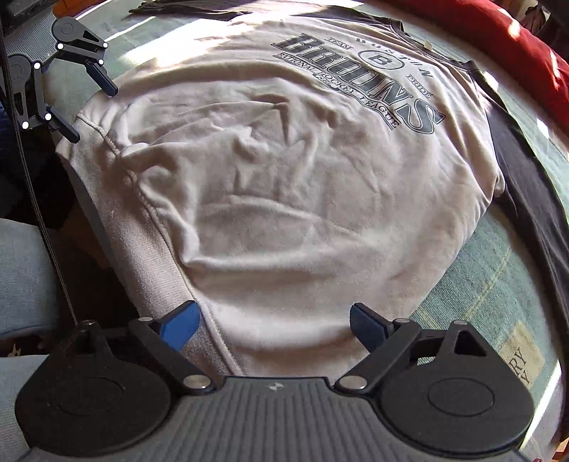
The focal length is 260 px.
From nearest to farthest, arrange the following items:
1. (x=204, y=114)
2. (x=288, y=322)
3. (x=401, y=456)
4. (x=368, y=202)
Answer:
(x=401, y=456) < (x=288, y=322) < (x=368, y=202) < (x=204, y=114)

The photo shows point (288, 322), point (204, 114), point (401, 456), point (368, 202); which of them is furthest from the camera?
point (204, 114)

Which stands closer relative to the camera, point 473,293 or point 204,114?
point 473,293

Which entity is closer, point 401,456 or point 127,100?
point 401,456

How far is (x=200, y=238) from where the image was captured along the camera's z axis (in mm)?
191

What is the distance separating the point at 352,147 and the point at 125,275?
215 mm

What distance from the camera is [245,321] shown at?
0.555ft

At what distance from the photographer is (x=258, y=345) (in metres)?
0.163

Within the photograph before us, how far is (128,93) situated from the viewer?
0.839 feet

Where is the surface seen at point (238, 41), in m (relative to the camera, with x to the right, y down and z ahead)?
(-0.053, -0.289, 0.292)

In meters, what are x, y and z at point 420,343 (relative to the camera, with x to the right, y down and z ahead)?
(0.049, 0.033, 0.075)

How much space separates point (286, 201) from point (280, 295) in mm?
71

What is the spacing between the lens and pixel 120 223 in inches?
7.52

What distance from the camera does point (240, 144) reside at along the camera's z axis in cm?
21.1

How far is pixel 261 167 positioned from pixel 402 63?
26.9 cm

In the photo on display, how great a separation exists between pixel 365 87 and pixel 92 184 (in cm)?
30.2

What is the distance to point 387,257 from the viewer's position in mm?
183

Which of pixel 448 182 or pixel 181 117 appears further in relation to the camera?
pixel 181 117

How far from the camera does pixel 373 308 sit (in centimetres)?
17.2

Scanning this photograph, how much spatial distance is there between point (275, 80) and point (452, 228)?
223 millimetres

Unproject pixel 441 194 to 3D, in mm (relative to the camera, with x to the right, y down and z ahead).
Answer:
(144, -44, 197)

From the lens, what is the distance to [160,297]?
169mm

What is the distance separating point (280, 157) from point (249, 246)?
79 mm
